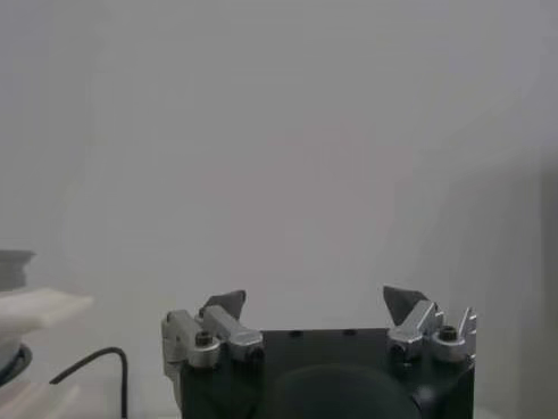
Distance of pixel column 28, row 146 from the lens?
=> Pixel column 28, row 146 sits about 54.3 cm away.
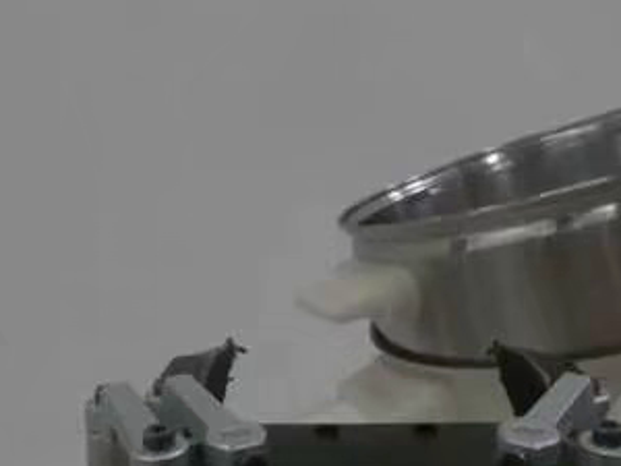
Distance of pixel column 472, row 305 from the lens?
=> Pixel column 472, row 305 sits about 30.2 cm away.
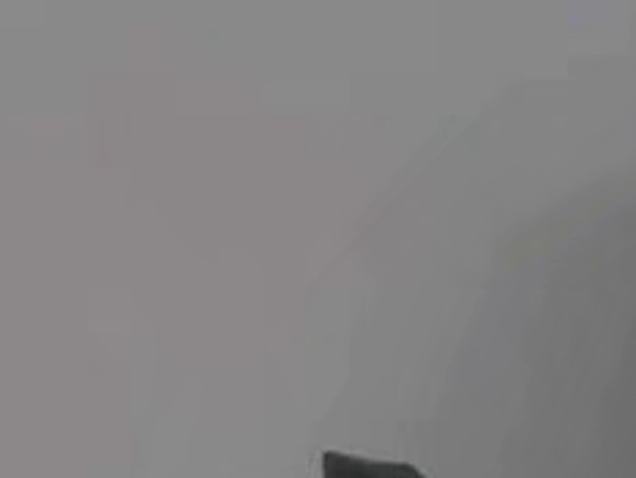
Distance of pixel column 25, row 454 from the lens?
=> Pixel column 25, row 454 sits about 51.9 cm away.
